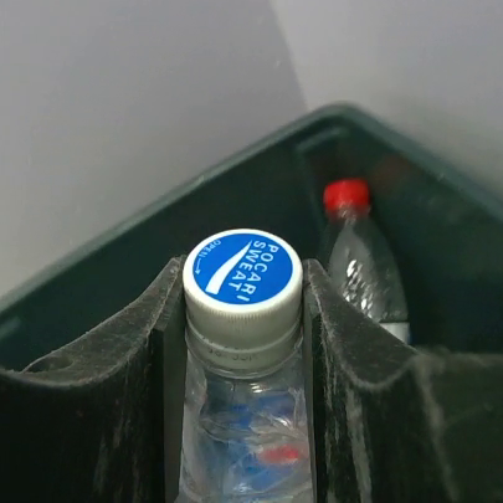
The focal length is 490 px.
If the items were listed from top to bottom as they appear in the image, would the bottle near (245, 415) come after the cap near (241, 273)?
yes
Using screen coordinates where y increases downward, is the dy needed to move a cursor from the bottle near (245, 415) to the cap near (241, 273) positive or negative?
negative
